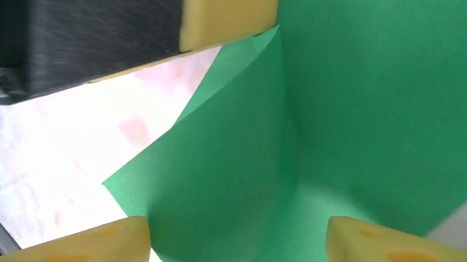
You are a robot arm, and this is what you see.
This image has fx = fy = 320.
Operator: From the camera's perspective on the wrist, up or down to point at the green paper @ (353, 110)?
(1) up
(2) down
Robot: 1
Operator: Does the green paper @ (353, 110) appear on the left or right relative to the tool tip?
(1) right
(2) left
Robot: 1
Operator: Need depth of the green paper @ (353, 110) from the camera.
(1) 6.4 centimeters
(2) 10.1 centimeters
(3) 16.0 centimeters
(4) 4.1 centimeters
Robot: 2
